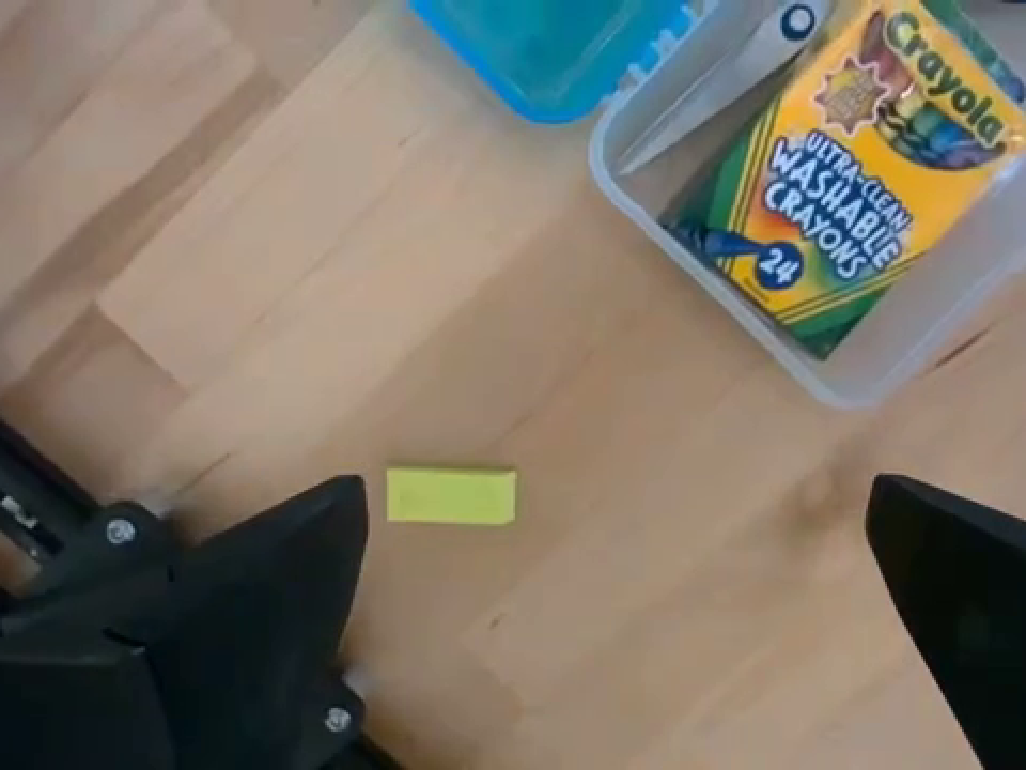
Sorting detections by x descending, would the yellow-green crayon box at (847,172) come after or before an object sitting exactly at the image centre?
before
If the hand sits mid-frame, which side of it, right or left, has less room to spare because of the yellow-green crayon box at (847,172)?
right
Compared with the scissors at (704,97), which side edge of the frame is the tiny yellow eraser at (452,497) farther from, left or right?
right
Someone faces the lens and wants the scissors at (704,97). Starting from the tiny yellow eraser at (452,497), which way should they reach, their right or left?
left
